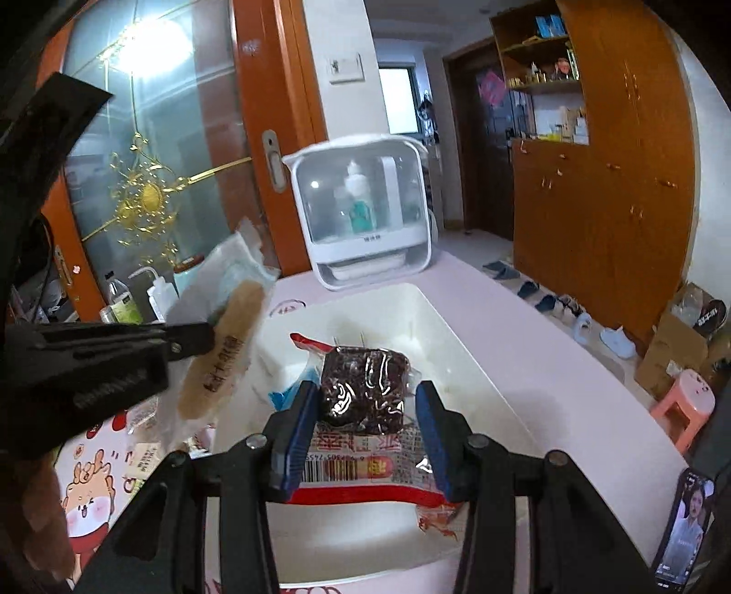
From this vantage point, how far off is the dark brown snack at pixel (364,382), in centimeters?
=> Looks like 11.3 cm.
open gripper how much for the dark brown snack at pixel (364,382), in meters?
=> Looks like 0.035 m.
